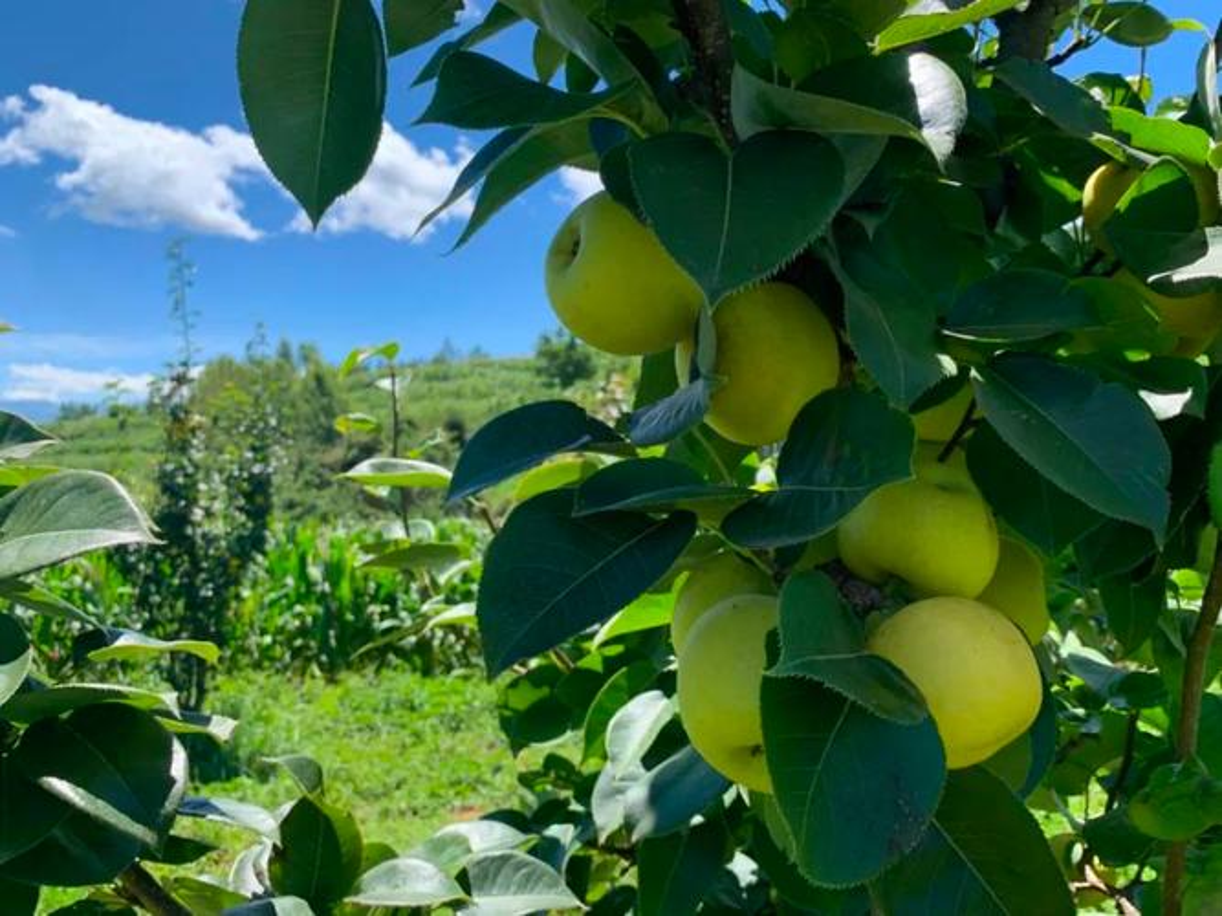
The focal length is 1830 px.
[INFO] the yellow pear @ (728, 687) observed depth (centimetres): 80
[INFO] length of the yellow pear @ (728, 687) (centimetres): 8
[INFO] the green leaf @ (737, 202) depth (from camera) (centimetres): 75
